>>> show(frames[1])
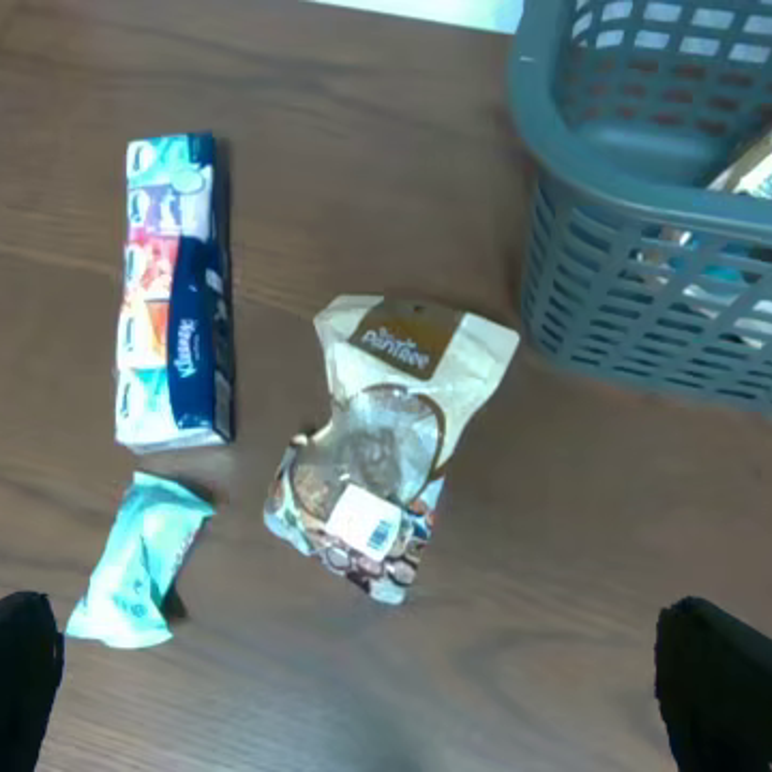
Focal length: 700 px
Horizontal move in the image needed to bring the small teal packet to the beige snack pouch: right.
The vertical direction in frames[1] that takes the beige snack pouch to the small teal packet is down.
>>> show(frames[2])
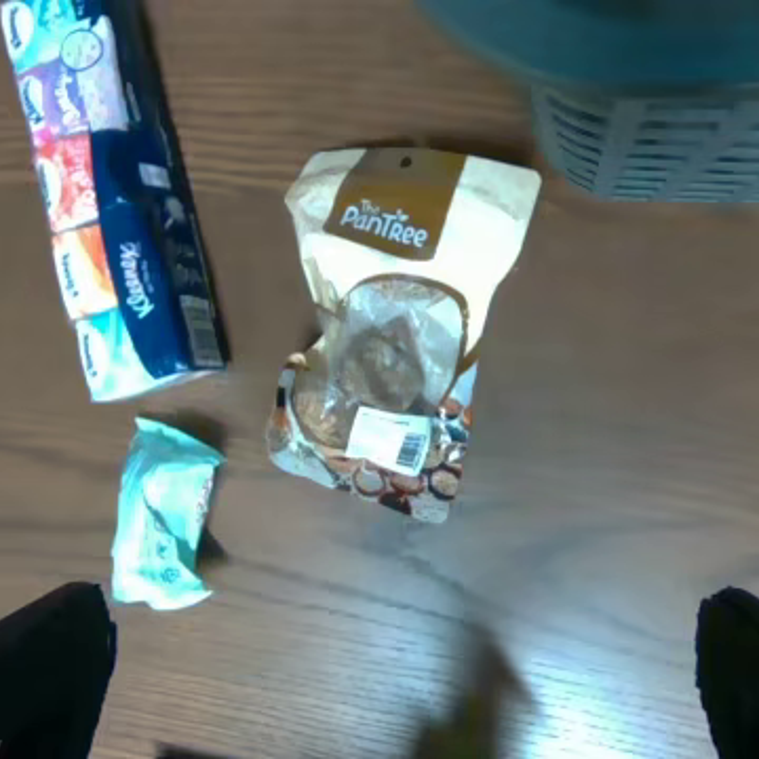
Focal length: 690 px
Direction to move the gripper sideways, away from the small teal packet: right.
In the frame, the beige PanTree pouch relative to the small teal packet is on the right.
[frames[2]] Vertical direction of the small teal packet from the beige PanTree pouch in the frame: down
